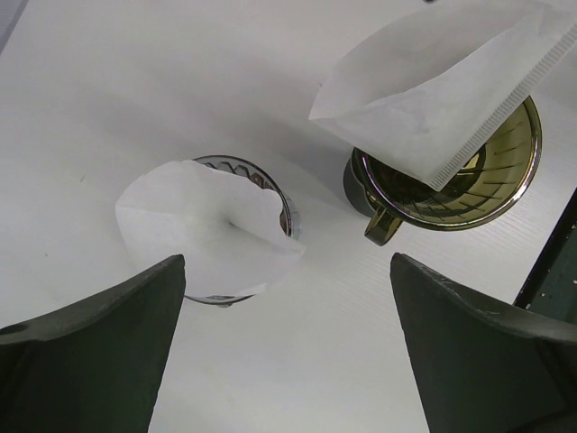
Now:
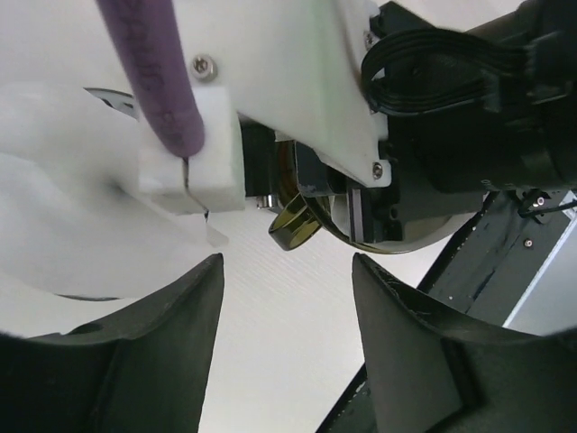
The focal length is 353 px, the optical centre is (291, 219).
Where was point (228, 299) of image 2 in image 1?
[335, 305]
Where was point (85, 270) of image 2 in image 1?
[213, 281]
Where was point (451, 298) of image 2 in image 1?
[575, 282]
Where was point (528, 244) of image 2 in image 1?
out of view
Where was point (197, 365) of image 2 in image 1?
on the gripper
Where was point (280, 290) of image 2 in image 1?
[382, 293]
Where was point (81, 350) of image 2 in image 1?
on the gripper
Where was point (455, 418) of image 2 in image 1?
on the gripper
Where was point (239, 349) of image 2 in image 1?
[352, 350]
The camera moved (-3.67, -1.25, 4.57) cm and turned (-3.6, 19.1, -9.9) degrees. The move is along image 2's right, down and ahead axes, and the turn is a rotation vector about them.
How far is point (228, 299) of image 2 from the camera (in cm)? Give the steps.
Same point in image 1: (335, 305)
Lens distortion: small
With the camera's turn undone = (335, 305) rotated by (3.6, -19.1, 9.9) degrees = (203, 279)
Parallax in x = 203 - 228 = -25 px
Pixels from centre = 203 - 291 = -88 px
Depth = (focal length × move right - pixels from centre × move ahead) / parallax = (353 × (-3.67) - (-88) × 4.57) / (-25) = (-1295.51 - (-402.16)) / (-25) = -893.35 / (-25) = 35.7 cm
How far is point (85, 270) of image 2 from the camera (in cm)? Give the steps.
Same point in image 1: (213, 281)
Lens distortion: small
With the camera's turn undone = (213, 281) rotated by (3.6, -19.1, 9.9) degrees = (67, 238)
Parallax in y = 238 - 270 = -32 px
Pixels from centre = 238 - 219 = 19 px
Depth = (focal length × move down - pixels from centre × move ahead) / parallax = (353 × (-1.25) - 19 × 4.57) / (-32) = (-441.25 - 86.83) / (-32) = -528.08 / (-32) = 16.5 cm
